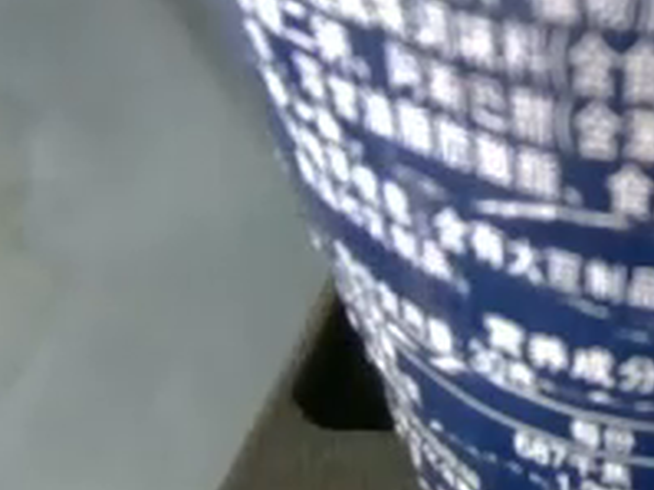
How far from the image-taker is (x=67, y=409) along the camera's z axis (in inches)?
10.96

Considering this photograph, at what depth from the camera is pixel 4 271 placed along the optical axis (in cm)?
30.7

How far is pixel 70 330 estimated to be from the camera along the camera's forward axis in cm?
29.2

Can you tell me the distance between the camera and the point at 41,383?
28.5 centimetres

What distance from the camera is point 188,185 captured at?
0.311m

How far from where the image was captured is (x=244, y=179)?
0.308 metres

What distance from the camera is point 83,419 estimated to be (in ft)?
0.906

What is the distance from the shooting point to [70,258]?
305 millimetres

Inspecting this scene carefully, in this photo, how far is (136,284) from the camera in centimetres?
29.6
